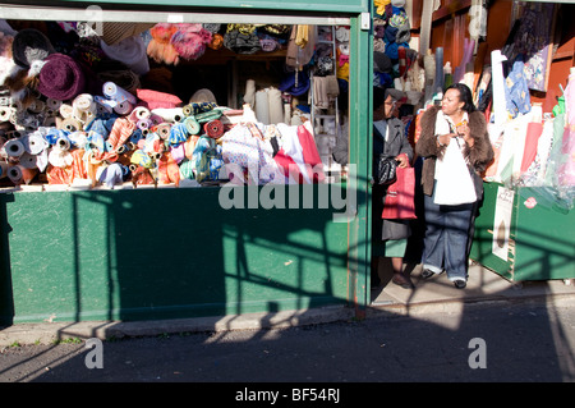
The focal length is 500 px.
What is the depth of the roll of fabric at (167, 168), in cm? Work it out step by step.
Opposite edges: (168, 151), (168, 184)
Real size ≈ 29.6 cm
Apparent size = 184 − 151 = 33 px
Distance from the camera = focal length × real size ÷ apparent size = 500 × 29.6 ÷ 33 = 448.5 cm
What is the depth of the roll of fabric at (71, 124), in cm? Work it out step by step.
Opposite edges: (60, 122), (82, 127)
Real size ≈ 20.3 cm
Apparent size = √((82 − 60)² + (127 − 122)²) = 23 px
Distance from the camera = focal length × real size ÷ apparent size = 500 × 20.3 ÷ 23 = 441.3 cm
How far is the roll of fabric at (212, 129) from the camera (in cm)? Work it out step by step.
Opposite edges: (203, 129), (224, 129)
Real size ≈ 19.2 cm
Apparent size = 224 − 203 = 21 px
Distance from the camera = focal length × real size ÷ apparent size = 500 × 19.2 ÷ 21 = 457.1 cm
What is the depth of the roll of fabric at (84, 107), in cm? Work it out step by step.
Opposite edges: (84, 93), (84, 125)
Real size ≈ 29.0 cm
Apparent size = 125 − 93 = 32 px
Distance from the camera = focal length × real size ÷ apparent size = 500 × 29.0 ÷ 32 = 453.1 cm
